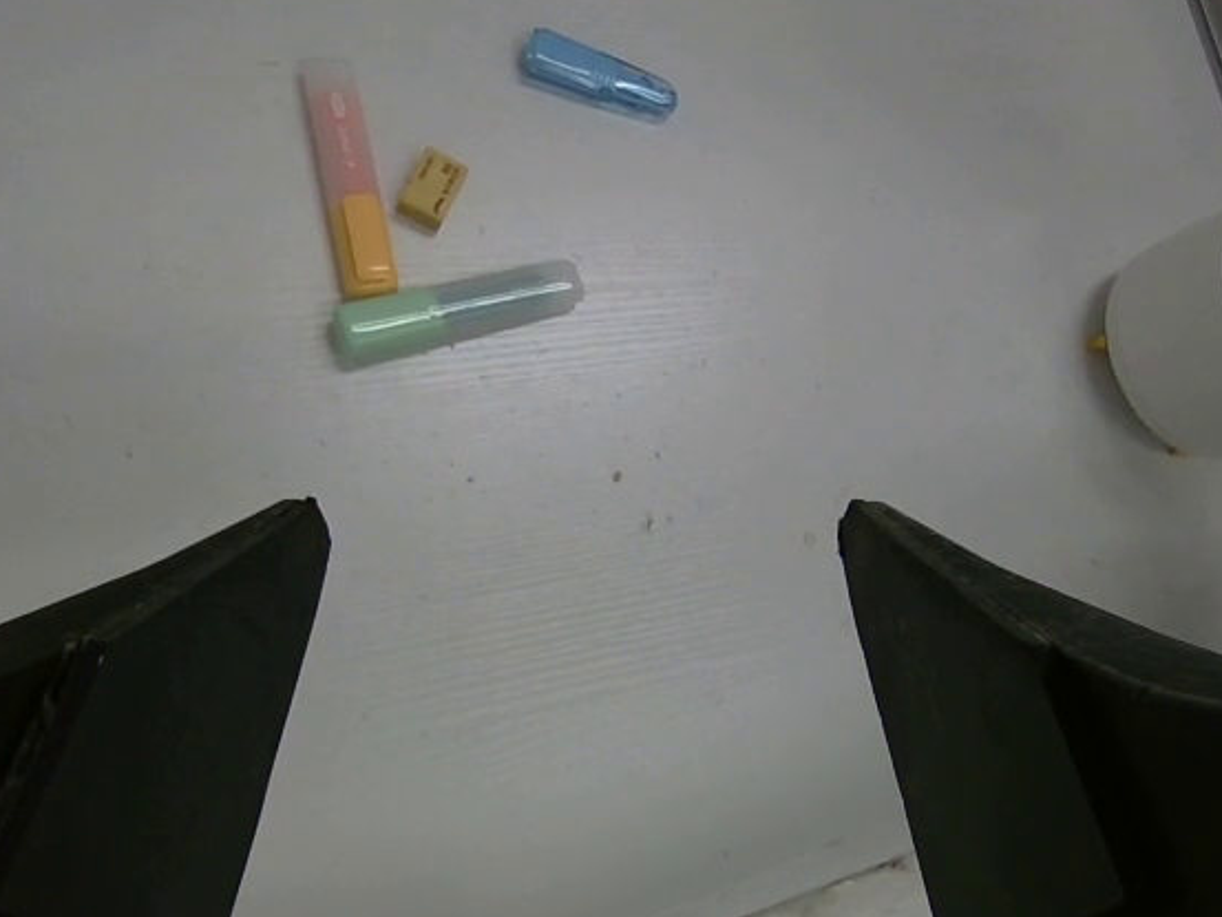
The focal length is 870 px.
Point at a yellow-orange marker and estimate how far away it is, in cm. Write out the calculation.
Position in the image: (332, 96)
Edge pixels: (320, 182), (374, 171)
Apparent size = sqrt((374 - 320)^2 + (182 - 171)^2) = 55 px
Real size ≈ 2.4 cm
Depth = focal length * real size / apparent size = 870 * 2.4 / 55 = 38.0 cm
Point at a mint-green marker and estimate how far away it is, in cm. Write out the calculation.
Position in the image: (385, 328)
Edge pixels: (331, 338), (582, 288)
Apparent size = sqrt((582 - 331)^2 + (338 - 288)^2) = 256 px
Real size ≈ 11.9 cm
Depth = focal length * real size / apparent size = 870 * 11.9 / 256 = 40.4 cm
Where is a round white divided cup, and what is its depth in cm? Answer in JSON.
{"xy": [1212, 312], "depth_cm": 46.5}
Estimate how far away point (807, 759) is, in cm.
41.2
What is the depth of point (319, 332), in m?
0.377
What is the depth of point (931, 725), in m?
0.110
